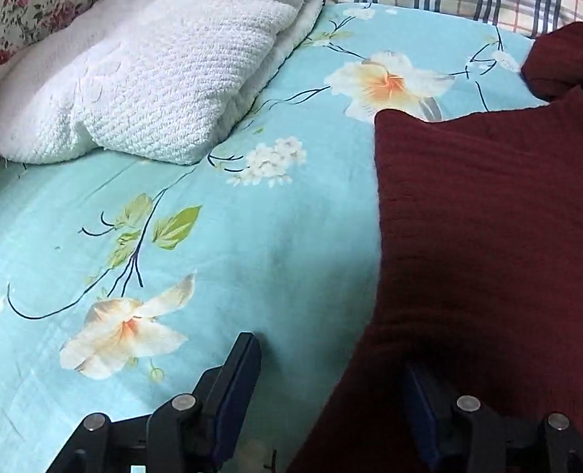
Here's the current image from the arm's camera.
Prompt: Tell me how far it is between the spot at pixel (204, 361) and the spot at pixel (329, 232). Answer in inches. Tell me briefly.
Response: Somewhere around 3.1 inches.

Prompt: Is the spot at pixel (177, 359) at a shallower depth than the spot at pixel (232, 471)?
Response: No.

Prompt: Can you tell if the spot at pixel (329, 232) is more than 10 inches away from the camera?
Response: No.

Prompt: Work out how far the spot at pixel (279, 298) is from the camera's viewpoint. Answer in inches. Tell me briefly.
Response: About 5.1 inches from the camera.

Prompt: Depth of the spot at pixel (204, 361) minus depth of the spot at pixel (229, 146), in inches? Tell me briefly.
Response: Something like -3.2 inches.

